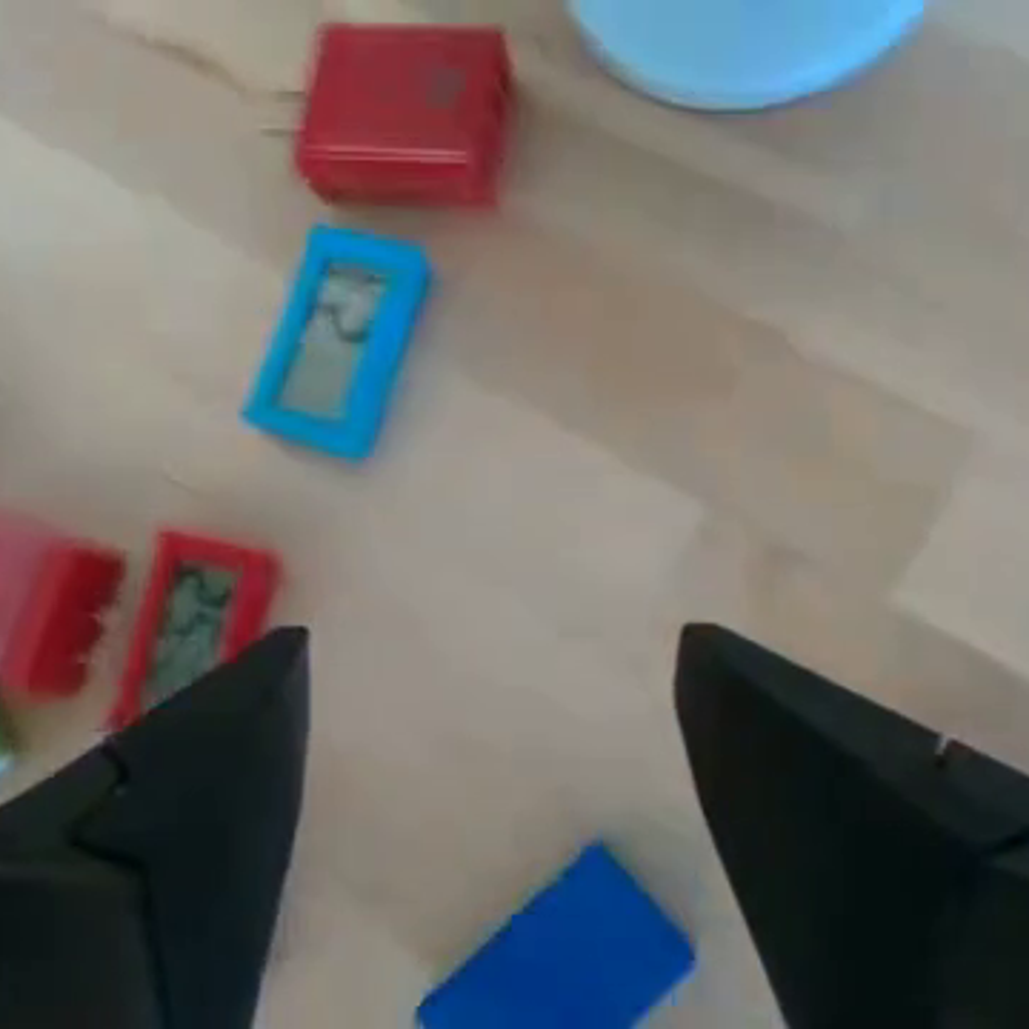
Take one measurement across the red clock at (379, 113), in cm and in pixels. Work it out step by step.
Real span: about 5.7 cm
Edges: (308, 112), (508, 116)
Span in pixels = sqrt((508 - 308)^2 + (116 - 112)^2) = 200 px
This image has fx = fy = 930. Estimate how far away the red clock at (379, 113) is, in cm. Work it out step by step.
Distance = focal length * real span / span in pixels = 930 * 5.7 / 200 = 26.5 cm
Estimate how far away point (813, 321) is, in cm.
24.2
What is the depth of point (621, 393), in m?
0.254
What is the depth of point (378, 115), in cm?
26.0
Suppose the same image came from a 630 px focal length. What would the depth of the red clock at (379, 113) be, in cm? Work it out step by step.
Distance = focal length * real span / span in pixels = 630 * 5.7 / 200 = 18.0 cm
